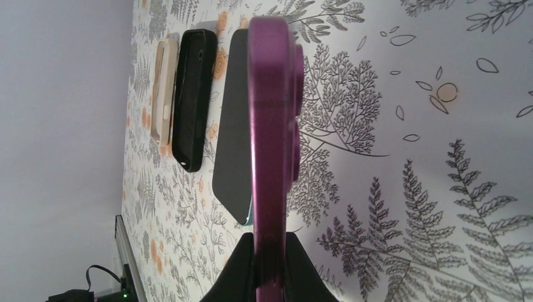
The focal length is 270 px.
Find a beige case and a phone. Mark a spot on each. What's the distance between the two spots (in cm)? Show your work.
Beige case: at (167, 45), depth ≈ 39.0 cm
Phone: at (232, 171), depth ≈ 22.4 cm
Gap across the image ≈ 20.7 cm
Depth gap = 39.0 − 22.4 = 16.6 cm
Distance = √(gap across the image² + depth gap²) = √(20.7² + 16.6²) = 26.5 cm
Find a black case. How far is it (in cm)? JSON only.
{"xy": [198, 40], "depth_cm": 28.8}
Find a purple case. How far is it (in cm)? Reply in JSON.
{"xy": [274, 53], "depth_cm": 5.3}
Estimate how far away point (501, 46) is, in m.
0.091
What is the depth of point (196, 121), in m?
0.286
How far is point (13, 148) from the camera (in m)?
0.637
